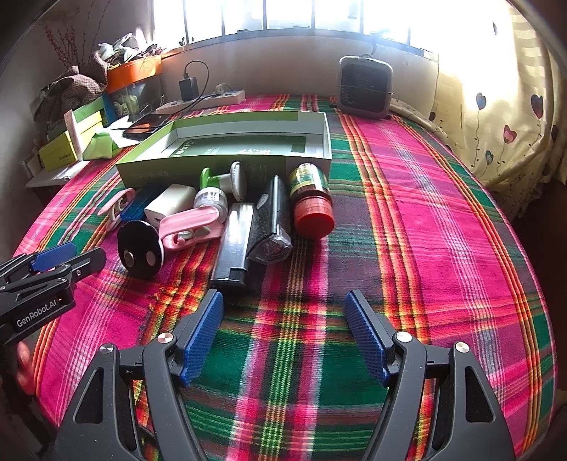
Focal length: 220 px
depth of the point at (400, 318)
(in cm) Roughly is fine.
11 cm
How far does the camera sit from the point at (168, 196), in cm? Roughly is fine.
17 cm
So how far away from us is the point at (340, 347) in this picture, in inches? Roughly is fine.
4 in
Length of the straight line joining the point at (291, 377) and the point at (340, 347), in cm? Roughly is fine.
3 cm
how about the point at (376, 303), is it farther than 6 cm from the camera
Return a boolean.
true
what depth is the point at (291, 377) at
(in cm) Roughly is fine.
9 cm
